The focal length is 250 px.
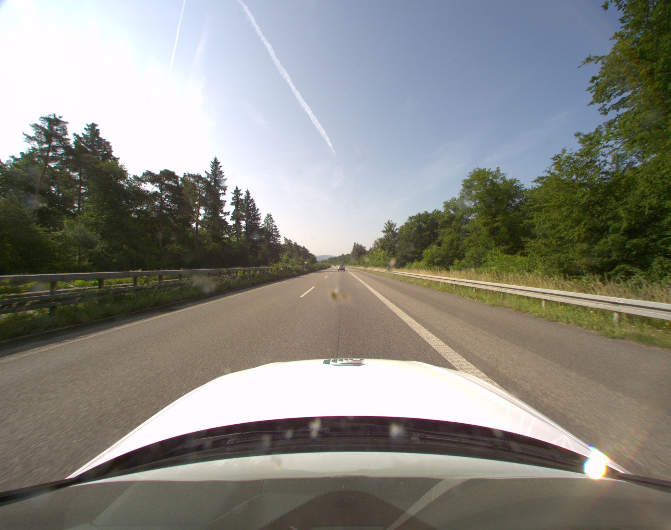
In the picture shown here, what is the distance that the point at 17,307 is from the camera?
19.0 feet

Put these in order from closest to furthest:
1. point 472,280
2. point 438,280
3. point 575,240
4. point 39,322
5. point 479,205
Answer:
point 39,322 < point 472,280 < point 438,280 < point 575,240 < point 479,205

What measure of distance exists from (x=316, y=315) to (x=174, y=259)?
5680 cm

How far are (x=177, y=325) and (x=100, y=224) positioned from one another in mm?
45131

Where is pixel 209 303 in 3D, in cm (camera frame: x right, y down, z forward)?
(-560, 168, 1078)

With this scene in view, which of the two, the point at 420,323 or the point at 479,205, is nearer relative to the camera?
the point at 420,323

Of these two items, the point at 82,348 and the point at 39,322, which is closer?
the point at 82,348

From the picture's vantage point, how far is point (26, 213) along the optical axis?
24.9 m

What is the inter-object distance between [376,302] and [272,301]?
4.52 metres

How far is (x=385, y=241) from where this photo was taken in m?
79.4

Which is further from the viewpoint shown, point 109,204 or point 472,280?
point 109,204

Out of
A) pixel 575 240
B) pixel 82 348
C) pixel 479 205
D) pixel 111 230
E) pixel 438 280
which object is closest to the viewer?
pixel 82 348

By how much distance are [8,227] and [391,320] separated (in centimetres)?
3669

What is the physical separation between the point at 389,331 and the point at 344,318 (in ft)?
5.83

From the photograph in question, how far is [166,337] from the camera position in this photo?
5.55 m

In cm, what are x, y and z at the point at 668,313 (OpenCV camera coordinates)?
(614, 91, 469)

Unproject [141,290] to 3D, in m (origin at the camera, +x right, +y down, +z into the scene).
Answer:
(-7.43, 1.00, 9.39)

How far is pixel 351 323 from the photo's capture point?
664 centimetres

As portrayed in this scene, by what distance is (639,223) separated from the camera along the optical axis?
1649 cm

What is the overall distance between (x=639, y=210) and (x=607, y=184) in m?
2.75

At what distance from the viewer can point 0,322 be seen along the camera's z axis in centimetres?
522

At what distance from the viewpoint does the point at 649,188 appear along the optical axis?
1483 cm

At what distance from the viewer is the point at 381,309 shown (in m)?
8.66
